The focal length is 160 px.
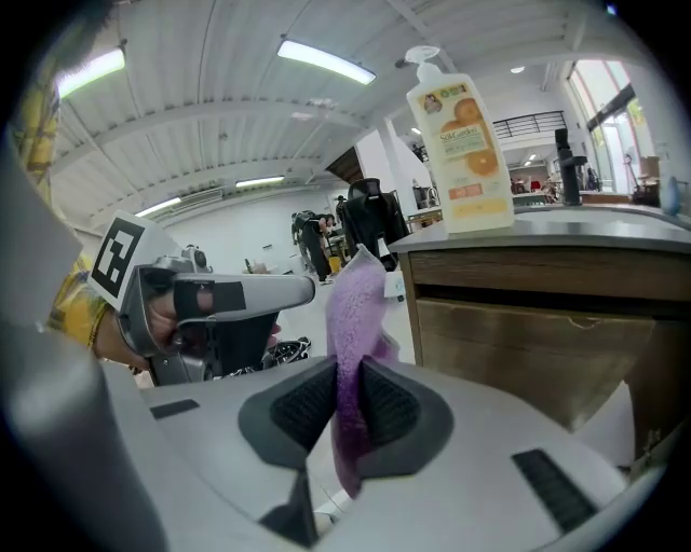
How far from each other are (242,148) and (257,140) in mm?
329

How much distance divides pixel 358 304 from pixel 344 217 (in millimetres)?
1230

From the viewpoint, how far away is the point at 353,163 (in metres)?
4.01

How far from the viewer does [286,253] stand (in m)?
4.88

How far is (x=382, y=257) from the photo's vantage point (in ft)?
4.69

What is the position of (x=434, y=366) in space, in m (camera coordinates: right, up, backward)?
(0.172, -0.184, -0.286)

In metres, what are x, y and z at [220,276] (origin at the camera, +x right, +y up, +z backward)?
(-0.092, 0.000, -0.099)

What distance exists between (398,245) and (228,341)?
0.25m

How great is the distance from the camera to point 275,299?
11.7cm

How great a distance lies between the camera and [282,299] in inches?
4.73

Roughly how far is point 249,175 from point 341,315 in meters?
4.56

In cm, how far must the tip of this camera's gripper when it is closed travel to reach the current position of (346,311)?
3.0

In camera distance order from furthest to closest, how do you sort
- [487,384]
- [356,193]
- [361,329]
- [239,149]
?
1. [239,149]
2. [356,193]
3. [487,384]
4. [361,329]

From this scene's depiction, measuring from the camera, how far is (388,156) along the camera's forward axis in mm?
2584

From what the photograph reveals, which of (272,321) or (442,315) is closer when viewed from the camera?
(272,321)

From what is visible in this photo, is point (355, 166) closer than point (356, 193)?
No

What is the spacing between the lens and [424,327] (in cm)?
26.9

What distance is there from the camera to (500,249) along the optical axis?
14.3 cm

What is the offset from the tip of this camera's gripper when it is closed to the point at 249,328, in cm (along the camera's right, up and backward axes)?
(-8.0, 0.7, -1.9)

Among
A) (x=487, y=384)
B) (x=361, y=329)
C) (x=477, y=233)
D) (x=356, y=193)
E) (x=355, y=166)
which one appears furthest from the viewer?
(x=355, y=166)

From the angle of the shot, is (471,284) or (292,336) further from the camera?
(292,336)

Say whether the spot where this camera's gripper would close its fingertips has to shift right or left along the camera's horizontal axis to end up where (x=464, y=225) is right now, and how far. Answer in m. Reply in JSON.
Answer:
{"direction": "right", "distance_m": 0.160}

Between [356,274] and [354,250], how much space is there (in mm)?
1217

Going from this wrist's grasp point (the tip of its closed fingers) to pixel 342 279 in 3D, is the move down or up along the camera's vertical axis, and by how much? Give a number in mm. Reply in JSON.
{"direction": "up", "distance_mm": 50}

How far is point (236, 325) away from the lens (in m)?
0.12

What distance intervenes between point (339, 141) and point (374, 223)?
3.18 metres

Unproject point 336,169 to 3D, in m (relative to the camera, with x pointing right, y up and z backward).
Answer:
(-0.403, 3.111, -4.277)
